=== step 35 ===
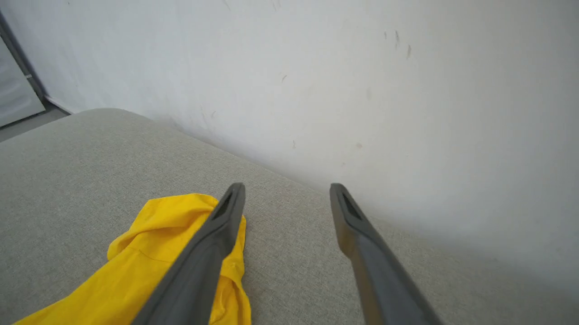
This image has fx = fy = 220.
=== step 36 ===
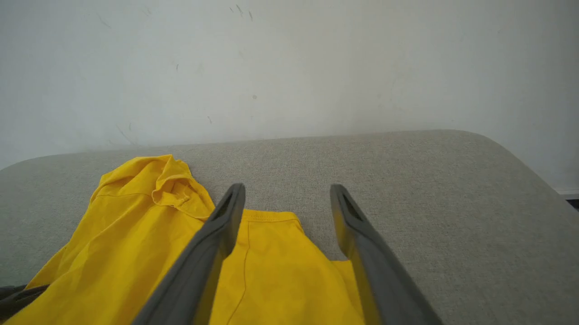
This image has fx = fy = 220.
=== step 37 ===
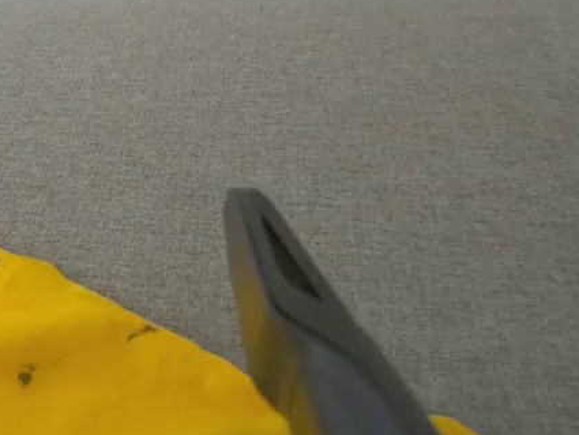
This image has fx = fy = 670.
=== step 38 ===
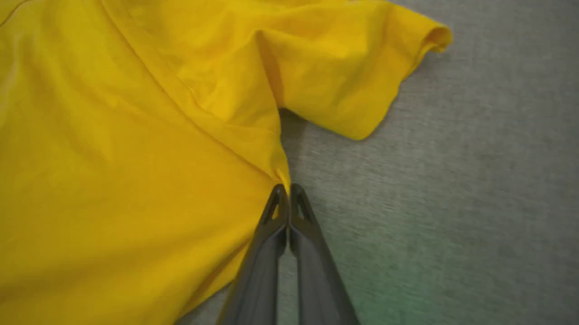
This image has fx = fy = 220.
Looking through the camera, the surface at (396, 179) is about 110 mm away.
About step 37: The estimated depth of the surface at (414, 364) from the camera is 218 mm.
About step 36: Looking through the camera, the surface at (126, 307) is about 179 mm away.
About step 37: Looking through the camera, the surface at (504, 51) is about 338 mm away.
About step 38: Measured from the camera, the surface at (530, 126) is 105 mm away.
